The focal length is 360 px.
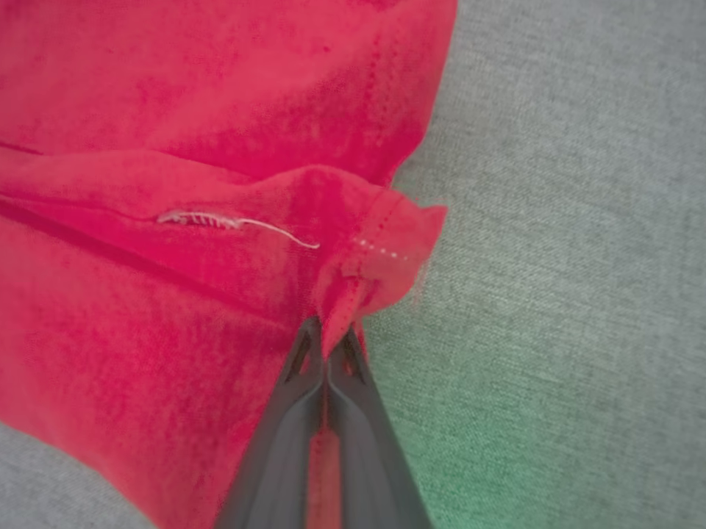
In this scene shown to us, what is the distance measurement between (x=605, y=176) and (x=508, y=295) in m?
0.049

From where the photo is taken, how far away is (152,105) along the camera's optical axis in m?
0.117

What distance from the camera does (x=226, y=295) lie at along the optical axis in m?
0.104

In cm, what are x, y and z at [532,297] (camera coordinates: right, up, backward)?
(5.1, -1.0, -10.8)

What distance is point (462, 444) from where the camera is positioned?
103mm

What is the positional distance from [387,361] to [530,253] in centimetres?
5.2

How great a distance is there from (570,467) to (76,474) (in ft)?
0.470

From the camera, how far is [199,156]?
110 mm

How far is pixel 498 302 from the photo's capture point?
0.108 m

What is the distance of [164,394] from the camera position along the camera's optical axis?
0.101 meters

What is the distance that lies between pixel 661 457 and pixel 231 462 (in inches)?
4.73

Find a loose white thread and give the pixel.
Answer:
[233, 221]

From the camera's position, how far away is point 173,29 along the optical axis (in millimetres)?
120

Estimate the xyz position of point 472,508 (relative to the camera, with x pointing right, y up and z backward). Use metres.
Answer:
(0.033, -0.067, -0.102)

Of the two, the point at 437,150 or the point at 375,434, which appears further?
the point at 437,150

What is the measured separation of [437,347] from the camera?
10.6cm

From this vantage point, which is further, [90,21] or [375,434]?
[90,21]
